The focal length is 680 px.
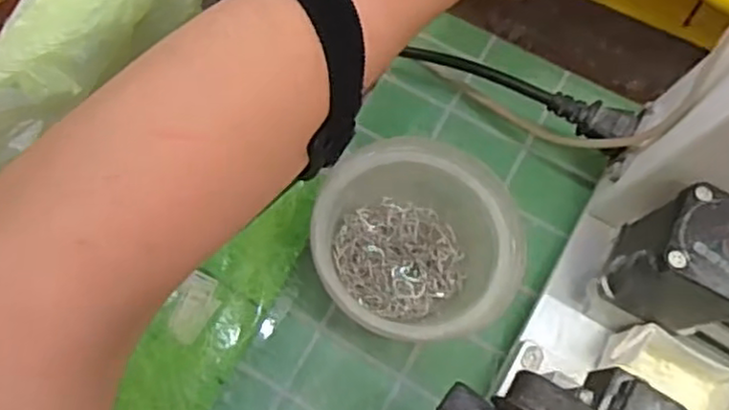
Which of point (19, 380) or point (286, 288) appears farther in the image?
point (286, 288)

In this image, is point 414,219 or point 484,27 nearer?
point 414,219

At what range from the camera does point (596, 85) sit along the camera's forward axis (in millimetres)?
438

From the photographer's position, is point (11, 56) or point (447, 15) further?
point (447, 15)

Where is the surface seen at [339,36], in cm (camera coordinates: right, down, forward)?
(-1.0, -6.2, 25.1)

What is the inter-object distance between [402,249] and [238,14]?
0.18m

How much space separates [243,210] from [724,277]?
18.5 centimetres

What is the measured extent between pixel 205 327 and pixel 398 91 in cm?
18.1

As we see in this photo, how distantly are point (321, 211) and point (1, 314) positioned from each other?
0.645 ft

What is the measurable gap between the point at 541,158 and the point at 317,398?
18.7 cm

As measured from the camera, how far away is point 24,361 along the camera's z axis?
0.15m

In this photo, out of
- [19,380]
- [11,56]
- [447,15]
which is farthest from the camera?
[447,15]

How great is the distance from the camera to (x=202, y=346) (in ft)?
1.13

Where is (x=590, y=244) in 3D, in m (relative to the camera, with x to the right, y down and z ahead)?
(0.111, 0.019, 0.381)

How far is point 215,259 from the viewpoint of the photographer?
0.37m

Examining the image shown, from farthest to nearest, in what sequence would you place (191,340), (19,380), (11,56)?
(191,340) → (11,56) → (19,380)

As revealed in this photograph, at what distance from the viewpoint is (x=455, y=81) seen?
420mm

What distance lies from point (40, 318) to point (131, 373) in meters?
0.19

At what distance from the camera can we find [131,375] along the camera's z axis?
338mm

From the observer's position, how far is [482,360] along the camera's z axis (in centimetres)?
37.8

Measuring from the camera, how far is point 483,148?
41.6 cm

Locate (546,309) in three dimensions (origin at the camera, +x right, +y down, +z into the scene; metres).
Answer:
(0.088, 0.052, 0.373)

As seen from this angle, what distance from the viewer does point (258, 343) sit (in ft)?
1.17
